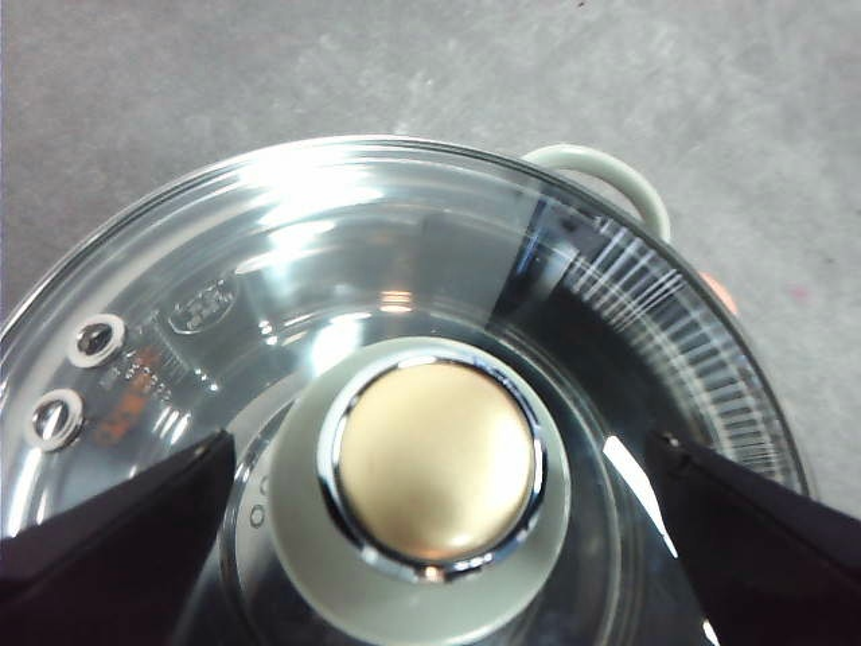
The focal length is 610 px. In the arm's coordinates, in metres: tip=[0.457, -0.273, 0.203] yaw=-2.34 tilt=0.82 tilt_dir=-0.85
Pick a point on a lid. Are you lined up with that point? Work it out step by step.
Lid: pixel (240, 303)
Where the gripper would land if lowered straight down: (439, 447)
Gap right in the image ≈ -0.067 m
Gap up in the image ≈ 0.071 m
Image right, in the arm's axes = (cos(yaw), sin(yaw)) = (cos(-2.34), sin(-2.34)) = (-0.696, -0.718)
Image up, in the arm's axes = (-sin(yaw), cos(yaw)) = (0.718, -0.696)
Move = gap right · image right + gap up · image up = -0.067 · (-0.696, -0.718) + 0.071 · (0.718, -0.696) = (0.098, -0.001) m
Target = tip + move = (0.457, -0.273) + (0.098, -0.001) = (0.555, -0.274) m
Distance to move = √(0.098² + (-0.001)²) = 0.098 m
Lined up (within 0.02 m)? 0.098 ≥ 0.02, so no
